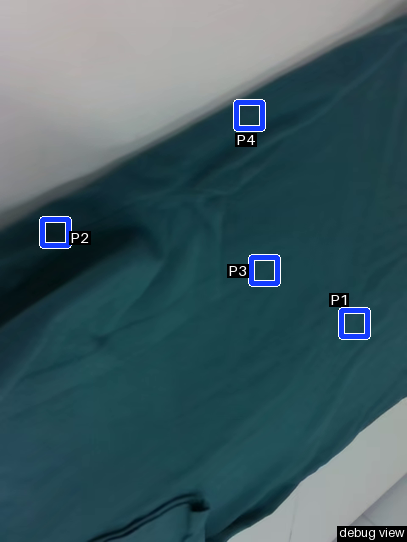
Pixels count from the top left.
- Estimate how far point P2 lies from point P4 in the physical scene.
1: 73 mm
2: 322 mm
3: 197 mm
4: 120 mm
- 4
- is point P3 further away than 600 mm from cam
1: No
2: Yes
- 1
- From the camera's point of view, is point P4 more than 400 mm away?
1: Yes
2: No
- 2
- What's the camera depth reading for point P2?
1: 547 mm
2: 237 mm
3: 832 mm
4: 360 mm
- 2
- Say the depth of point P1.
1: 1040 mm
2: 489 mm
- 2
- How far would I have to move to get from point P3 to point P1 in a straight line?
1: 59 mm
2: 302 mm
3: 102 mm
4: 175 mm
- 4
